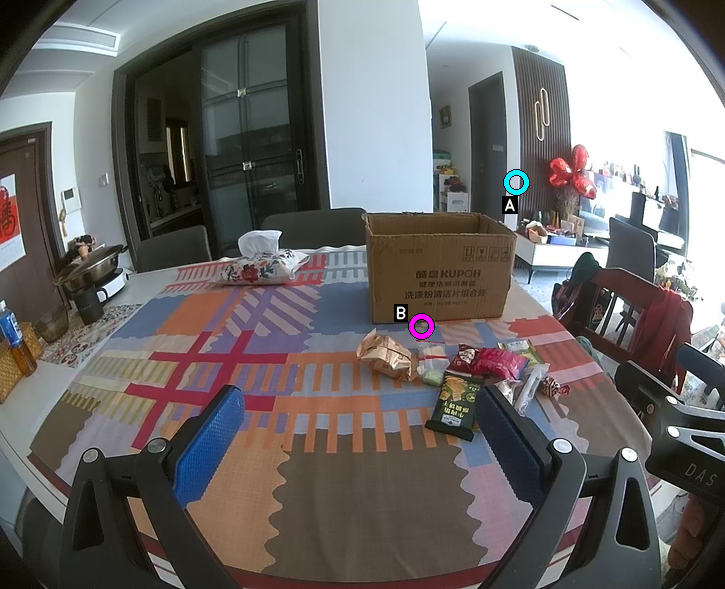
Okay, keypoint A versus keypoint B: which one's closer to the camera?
Keypoint B is nearer the lens.
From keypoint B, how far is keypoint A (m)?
It's about 2.52 m.
